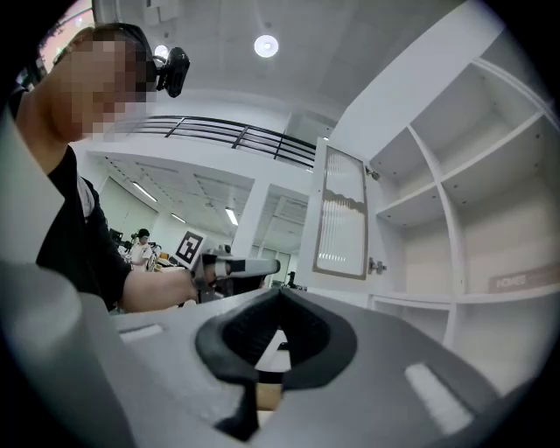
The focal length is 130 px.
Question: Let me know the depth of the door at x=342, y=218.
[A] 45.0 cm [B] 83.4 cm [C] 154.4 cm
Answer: [A]

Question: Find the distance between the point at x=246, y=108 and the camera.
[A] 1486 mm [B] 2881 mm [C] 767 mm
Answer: [B]

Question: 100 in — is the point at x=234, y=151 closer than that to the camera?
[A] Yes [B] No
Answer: [A]

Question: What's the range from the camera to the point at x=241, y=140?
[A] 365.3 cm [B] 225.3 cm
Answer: [B]

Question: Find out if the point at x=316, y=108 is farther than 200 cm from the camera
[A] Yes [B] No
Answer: [A]

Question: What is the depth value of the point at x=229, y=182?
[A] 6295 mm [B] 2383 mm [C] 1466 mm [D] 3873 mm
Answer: [B]

